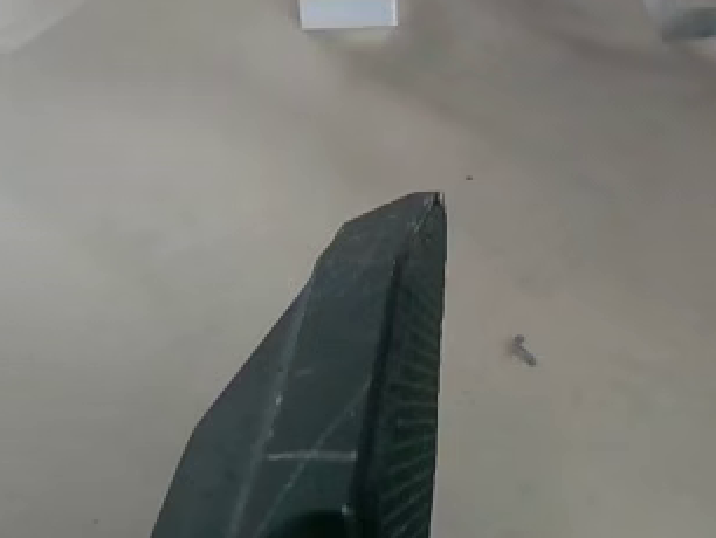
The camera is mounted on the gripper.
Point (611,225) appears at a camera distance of 22.8 centimetres.
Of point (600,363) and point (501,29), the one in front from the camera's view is point (600,363).
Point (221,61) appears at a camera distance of 27.0 centimetres.
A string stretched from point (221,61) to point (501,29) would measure 8.3 centimetres.
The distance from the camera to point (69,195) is 24.1 centimetres.
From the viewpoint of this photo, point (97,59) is 27.2 centimetres away.
